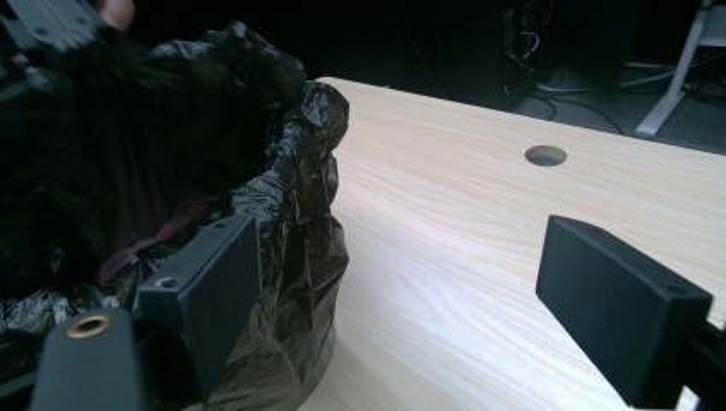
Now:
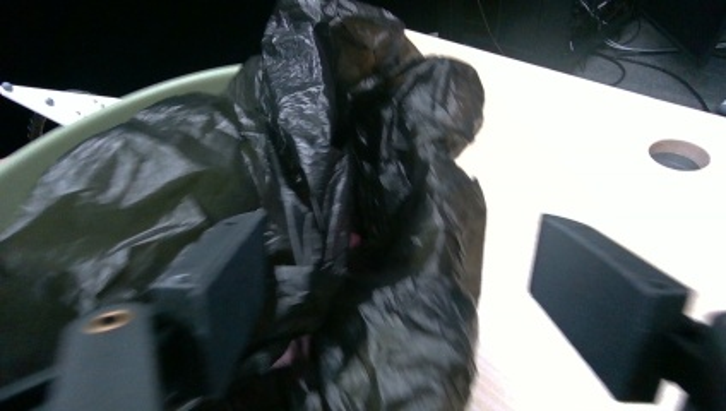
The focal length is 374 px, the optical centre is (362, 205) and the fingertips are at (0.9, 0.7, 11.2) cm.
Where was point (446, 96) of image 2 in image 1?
[309, 104]
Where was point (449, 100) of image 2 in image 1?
[312, 106]
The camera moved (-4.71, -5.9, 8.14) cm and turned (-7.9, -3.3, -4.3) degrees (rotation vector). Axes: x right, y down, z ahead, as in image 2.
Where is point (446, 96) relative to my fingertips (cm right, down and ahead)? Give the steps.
Same point in image 1: (309, 104)
Lens distortion: small
With the camera's turn undone = (309, 104) rotated by (7.9, 3.3, 4.3) degrees = (339, 44)
Disparity in x = 339 − 446 = -107 px
Pixels from centre = 339 − 362 = -23 px
Depth = (focal length × move right − pixels from centre × move ahead) / disparity = (374 × (-4.71) − (-23) × 8.14) / (-107) = (-1761.54 − (-187.22)) / (-107) = -1574.32 / (-107) = 14.7 cm
Right of the camera = (x − centre x) × depth / focal length = (446 − 362) × 14.7 / 374 = 3.3 cm
Down from the camera = (y − centre y) × depth / focal length = (96 − 205) × 14.7 / 374 = -4.3 cm
From the fingertips = (right, down, depth) − fingertips = (3.3, -4.3, 14.7) − (0.9, 0.7, 11.2) = (2.4, -5.0, 3.5) cm
Would closing now pinch that exact spot? no
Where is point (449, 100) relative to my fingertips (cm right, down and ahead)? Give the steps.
Same point in image 1: (312, 106)
Lens distortion: small
With the camera's turn undone = (312, 106) rotated by (7.9, 3.3, 4.3) degrees = (342, 46)
Disparity in x = 342 − 449 = -107 px
Pixels from centre = 342 − 362 = -20 px
Depth = (focal length × move right − pixels from centre × move ahead) / disparity = (374 × (-4.71) − (-20) × 8.14) / (-107) = (-1761.54 − (-162.8)) / (-107) = -1598.74 / (-107) = 14.9 cm
Right of the camera = (x − centre x) × depth / focal length = (449 − 362) × 14.9 / 374 = 3.5 cm
Down from the camera = (y − centre y) × depth / focal length = (100 − 205) × 14.9 / 374 = -4.2 cm
From the fingertips = (right, down, depth) − fingertips = (3.5, -4.2, 14.9) − (0.9, 0.7, 11.2) = (2.6, -4.9, 3.7) cm
Would closing now pinch that exact spot? no
